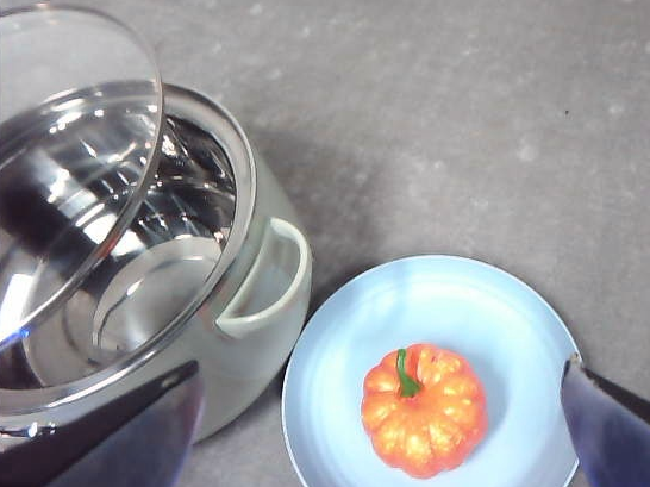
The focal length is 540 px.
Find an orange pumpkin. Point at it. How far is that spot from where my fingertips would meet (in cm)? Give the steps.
Where the fingertips would meet: pixel (382, 374), depth ≈ 13.4 cm
Orange pumpkin: pixel (423, 409), depth ≈ 31.4 cm
Ahead = object depth − fingertip depth = 31.4 − 13.4 = 18.0 cm
Right of the fingertips ≈ 2.3 cm
Down from the fingertips ≈ 5.5 cm
Total distance = √(ahead² + right² + down²) = √(18.0² + 2.3² + 5.5²) = 19.0 cm
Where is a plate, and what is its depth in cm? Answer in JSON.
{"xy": [457, 303], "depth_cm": 39.6}
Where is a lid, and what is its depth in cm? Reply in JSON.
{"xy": [55, 186], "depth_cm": 38.9}
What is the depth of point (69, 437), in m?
0.088
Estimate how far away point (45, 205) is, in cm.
38.8
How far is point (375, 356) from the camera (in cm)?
39.1
